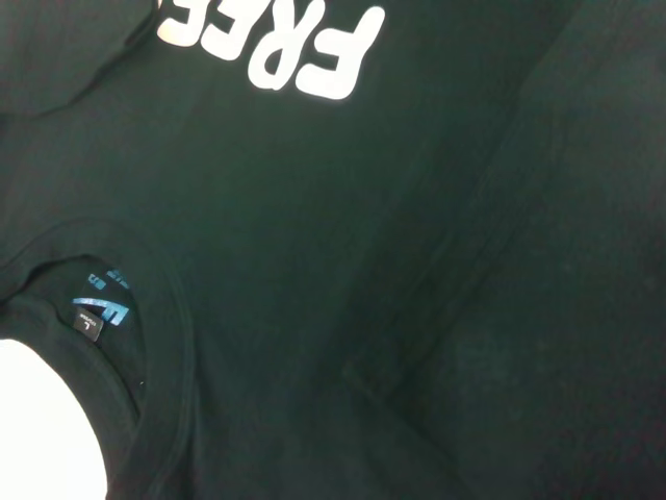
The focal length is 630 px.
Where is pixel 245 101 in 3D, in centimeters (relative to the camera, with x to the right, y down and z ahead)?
(-4.8, -7.7, 32.4)

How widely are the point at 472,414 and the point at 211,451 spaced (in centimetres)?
11.8

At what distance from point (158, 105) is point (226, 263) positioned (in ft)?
0.381

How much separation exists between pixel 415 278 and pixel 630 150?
0.291ft

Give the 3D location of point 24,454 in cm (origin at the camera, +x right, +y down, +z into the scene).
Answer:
(-16.5, 10.6, 33.4)

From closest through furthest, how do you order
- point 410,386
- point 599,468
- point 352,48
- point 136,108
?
point 599,468 < point 410,386 < point 352,48 < point 136,108

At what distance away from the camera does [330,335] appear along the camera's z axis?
26.2 cm

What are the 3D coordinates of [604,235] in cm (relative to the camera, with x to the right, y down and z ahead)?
(9.1, -0.5, 21.7)

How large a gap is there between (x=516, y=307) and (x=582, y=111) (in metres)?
0.076

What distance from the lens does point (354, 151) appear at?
0.920 ft

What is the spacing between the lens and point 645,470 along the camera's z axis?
0.195m

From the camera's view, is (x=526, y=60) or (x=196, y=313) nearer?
(x=526, y=60)

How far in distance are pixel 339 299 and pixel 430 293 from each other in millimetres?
40

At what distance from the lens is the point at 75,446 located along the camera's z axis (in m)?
0.316

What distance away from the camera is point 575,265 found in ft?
0.721

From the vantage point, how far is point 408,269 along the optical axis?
0.827ft

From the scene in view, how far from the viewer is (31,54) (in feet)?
1.446

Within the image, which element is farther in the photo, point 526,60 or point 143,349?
point 143,349

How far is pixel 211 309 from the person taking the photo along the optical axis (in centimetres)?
29.6

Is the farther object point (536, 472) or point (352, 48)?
point (352, 48)

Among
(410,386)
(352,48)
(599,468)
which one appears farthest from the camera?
(352,48)

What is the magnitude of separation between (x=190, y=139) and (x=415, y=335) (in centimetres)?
17.1

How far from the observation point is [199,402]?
285mm
